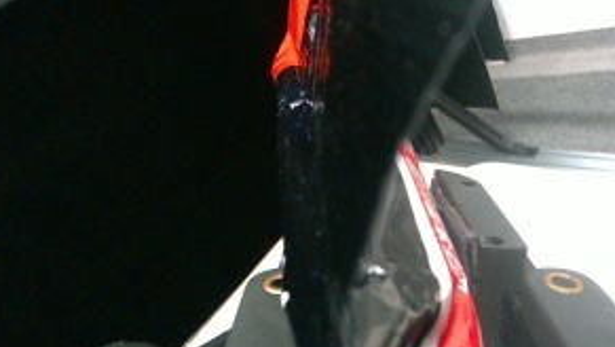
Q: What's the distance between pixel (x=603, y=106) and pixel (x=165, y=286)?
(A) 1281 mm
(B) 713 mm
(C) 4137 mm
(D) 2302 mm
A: (A) 1281 mm
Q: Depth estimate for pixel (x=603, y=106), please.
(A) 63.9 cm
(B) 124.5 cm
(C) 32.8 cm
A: (B) 124.5 cm
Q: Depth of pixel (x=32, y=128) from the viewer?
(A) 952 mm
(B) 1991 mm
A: (A) 952 mm
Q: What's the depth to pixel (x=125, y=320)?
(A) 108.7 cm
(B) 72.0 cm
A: (A) 108.7 cm
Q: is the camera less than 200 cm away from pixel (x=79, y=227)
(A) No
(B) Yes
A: (B) Yes
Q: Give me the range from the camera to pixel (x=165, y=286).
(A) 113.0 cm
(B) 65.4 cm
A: (A) 113.0 cm
